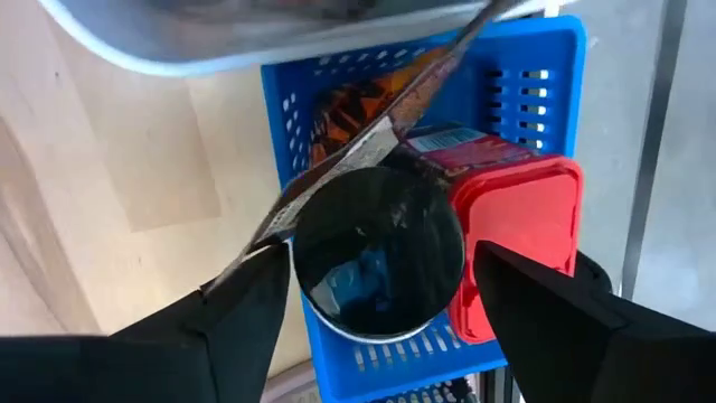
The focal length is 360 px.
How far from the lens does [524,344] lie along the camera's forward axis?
0.081 metres

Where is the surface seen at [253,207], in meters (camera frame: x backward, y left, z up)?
(-0.182, 0.052, -0.005)

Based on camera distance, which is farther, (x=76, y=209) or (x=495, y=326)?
(x=76, y=209)

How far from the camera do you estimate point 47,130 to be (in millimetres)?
152

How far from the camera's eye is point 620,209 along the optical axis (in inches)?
52.96

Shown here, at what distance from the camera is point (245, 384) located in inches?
2.91

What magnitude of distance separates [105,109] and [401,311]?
15.1 centimetres

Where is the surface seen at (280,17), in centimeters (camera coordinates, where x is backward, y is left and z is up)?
(-15.4, 3.2, 7.7)

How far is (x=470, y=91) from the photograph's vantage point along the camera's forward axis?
0.180m

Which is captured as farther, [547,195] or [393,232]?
[547,195]

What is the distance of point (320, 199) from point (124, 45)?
5.5 centimetres

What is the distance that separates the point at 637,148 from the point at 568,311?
1.544m

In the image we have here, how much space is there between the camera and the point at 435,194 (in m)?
0.091

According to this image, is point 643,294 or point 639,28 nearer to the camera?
point 639,28

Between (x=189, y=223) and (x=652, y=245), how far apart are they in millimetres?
1801

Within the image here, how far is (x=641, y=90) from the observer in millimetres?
1193

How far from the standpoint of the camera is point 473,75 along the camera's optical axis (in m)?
0.177
